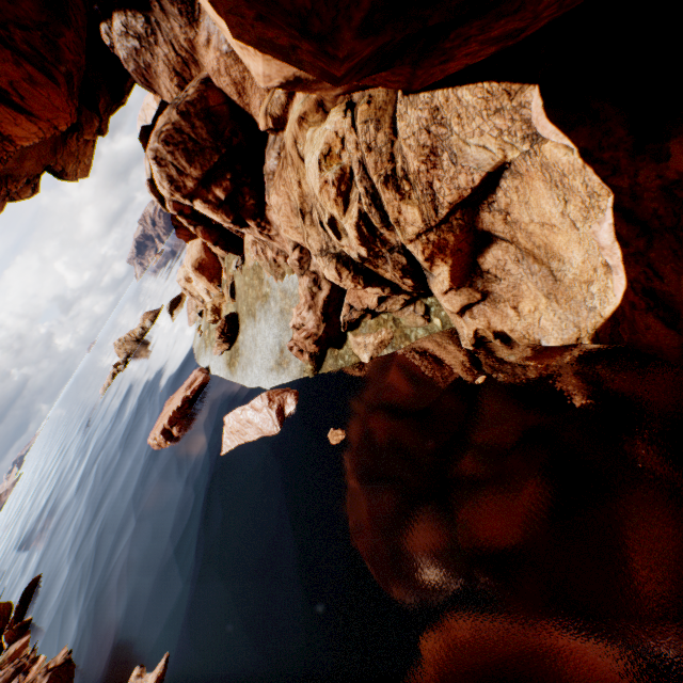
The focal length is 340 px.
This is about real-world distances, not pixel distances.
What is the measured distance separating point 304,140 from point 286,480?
737cm

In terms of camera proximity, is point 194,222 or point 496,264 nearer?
point 496,264

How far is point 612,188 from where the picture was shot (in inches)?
144

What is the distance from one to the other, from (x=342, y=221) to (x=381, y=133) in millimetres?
1274

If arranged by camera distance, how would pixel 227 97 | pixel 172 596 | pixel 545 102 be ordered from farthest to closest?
1. pixel 172 596
2. pixel 227 97
3. pixel 545 102

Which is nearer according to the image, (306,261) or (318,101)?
(318,101)

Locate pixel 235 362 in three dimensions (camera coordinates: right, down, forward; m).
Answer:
(-4.44, 0.87, 14.27)

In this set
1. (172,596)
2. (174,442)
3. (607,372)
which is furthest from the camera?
(174,442)

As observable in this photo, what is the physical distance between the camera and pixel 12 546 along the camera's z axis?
149 ft

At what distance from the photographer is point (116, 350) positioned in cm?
4681

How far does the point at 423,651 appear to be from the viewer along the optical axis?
4539 millimetres

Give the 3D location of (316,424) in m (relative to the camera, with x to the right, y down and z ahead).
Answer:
(-0.64, 2.10, 8.68)

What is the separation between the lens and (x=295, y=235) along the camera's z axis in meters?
6.41

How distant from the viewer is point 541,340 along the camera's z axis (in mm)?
5309

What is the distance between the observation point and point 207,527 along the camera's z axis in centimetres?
1020

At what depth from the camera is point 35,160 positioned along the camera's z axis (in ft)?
56.1

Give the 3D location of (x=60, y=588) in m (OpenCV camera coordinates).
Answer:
(-15.56, 13.67, 18.89)

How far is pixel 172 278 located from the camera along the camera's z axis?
56.8 meters

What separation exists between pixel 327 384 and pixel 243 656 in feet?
19.2

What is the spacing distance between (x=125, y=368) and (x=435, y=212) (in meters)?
50.0

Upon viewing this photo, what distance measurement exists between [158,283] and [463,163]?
82917 millimetres

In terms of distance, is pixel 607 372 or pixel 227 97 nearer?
pixel 607 372

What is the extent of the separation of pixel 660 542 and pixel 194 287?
20.4 m
